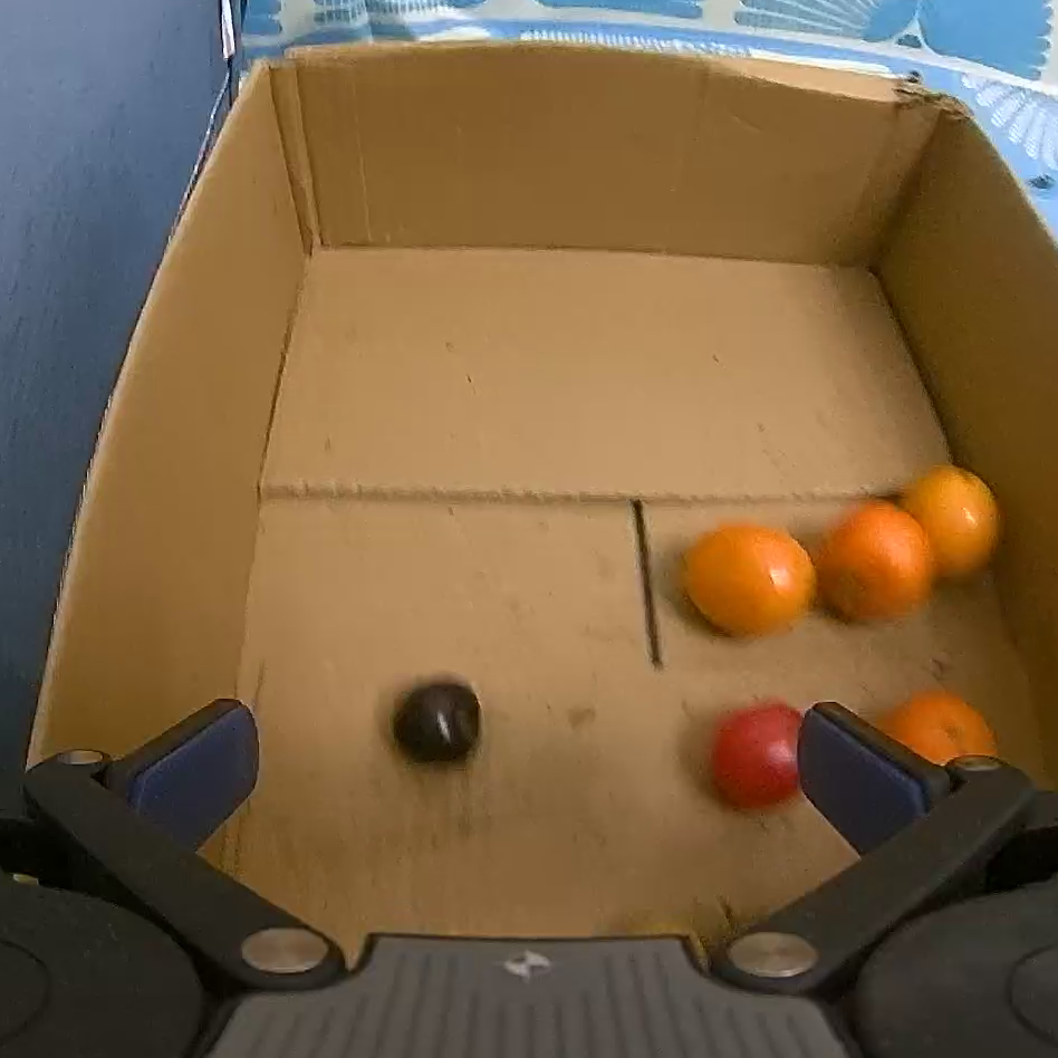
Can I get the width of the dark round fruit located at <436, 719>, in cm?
2.6 centimetres
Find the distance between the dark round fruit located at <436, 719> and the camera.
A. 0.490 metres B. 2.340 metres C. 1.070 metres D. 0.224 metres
D
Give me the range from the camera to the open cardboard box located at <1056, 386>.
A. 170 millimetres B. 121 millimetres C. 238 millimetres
C
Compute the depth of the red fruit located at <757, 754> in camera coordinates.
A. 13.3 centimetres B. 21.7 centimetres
B
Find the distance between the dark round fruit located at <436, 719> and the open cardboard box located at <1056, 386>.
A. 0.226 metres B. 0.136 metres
A
